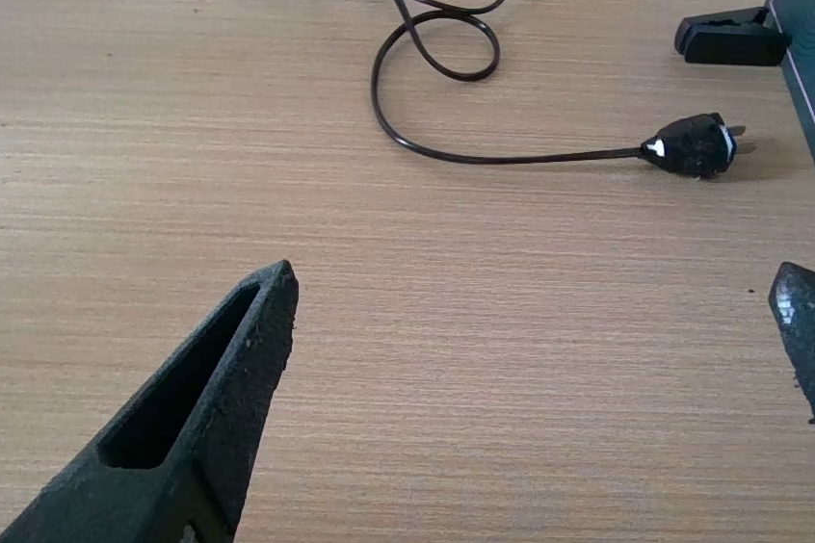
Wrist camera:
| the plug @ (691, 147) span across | 3.6 centimeters. |
